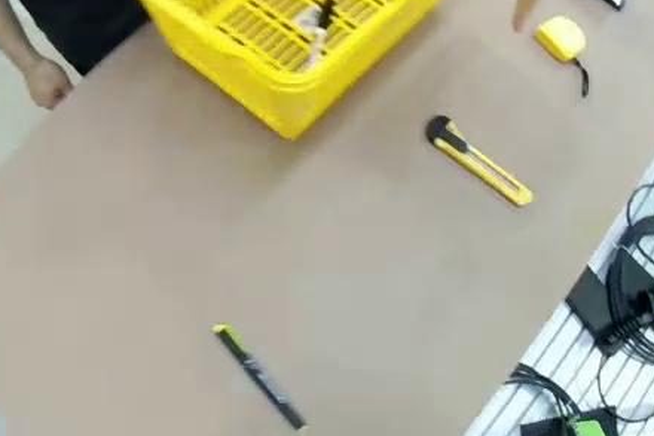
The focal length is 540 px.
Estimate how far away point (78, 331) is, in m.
0.494
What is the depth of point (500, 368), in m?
0.560
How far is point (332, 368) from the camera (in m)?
0.532
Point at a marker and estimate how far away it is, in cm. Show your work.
Location: (223, 332)
Endpoints: (216, 324), (301, 426)
Span in the image = √((301 − 216)² + (426 − 324)²) = 133 px
True span ≈ 13.0 cm
Depth = focal length × true span ÷ span in the image = 540 × 13.0 ÷ 133 = 52.8 cm
